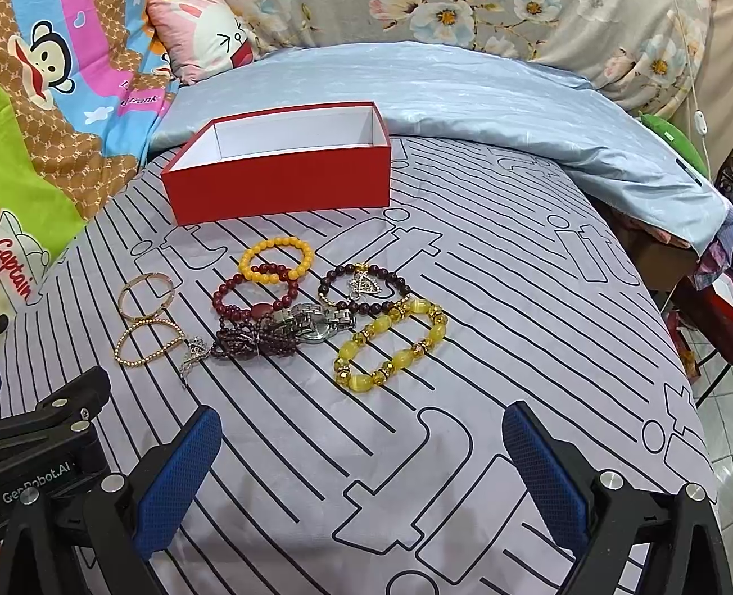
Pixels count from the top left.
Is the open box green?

No, it's red.

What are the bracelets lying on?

A grey patterned bed sheet.

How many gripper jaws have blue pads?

Two.

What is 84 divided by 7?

84 divided by 7 is 12.

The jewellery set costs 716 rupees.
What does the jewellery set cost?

The jewellery set costs 716 rupees.

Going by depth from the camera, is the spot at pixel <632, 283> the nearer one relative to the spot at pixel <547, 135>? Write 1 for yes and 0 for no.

1

